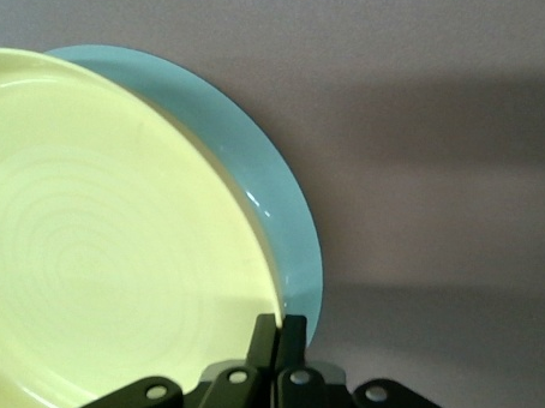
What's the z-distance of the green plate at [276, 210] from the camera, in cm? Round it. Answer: That's 18 centimetres.
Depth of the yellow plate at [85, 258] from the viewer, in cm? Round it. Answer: Its depth is about 20 centimetres.
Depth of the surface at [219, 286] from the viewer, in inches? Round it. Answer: The surface at [219, 286] sits about 7 inches away.
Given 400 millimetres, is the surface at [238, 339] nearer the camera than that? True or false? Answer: true
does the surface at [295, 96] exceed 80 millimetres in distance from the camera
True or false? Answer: true
